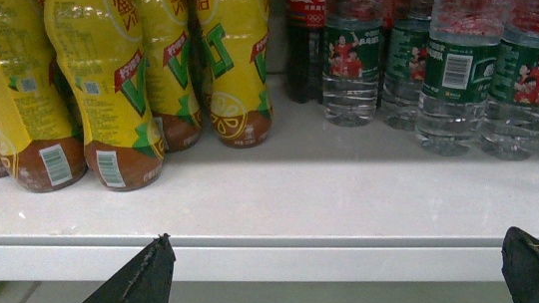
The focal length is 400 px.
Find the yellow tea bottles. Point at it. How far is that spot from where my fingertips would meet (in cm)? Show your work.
Where the fingertips would meet: pixel (334, 253), depth ≈ 10.0 cm
Yellow tea bottles: pixel (111, 85), depth ≈ 30.9 cm
Forward = object depth - fingertip depth = 30.9 - 10.0 = 20.9 cm
Right of the fingertips ≈ -15.4 cm
Down from the fingertips ≈ -8.3 cm
Total distance = √(forward² + right² + down²) = √(20.9² + (-15.4)² + (-8.3)²) = 27.3 cm
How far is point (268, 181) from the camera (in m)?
0.380
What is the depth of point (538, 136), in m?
0.398
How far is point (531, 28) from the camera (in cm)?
34.8
